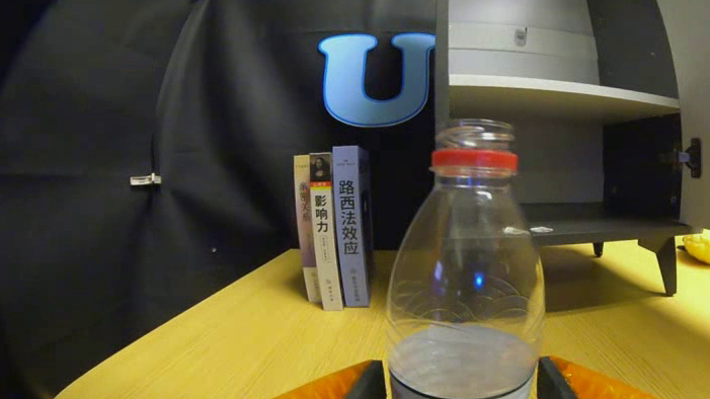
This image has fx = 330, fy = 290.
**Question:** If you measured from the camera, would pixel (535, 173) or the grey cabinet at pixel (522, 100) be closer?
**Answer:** The grey cabinet at pixel (522, 100) is closer to the camera.

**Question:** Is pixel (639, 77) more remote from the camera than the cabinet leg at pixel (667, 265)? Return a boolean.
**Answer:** true

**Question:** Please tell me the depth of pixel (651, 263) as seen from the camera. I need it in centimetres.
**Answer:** It's 43.4 cm away.

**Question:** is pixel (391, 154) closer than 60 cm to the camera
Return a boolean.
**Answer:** false

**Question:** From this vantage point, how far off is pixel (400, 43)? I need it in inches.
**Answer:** It's 30.6 in away.

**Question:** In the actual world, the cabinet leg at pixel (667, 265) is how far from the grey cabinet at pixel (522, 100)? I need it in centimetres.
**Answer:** 36.7 cm

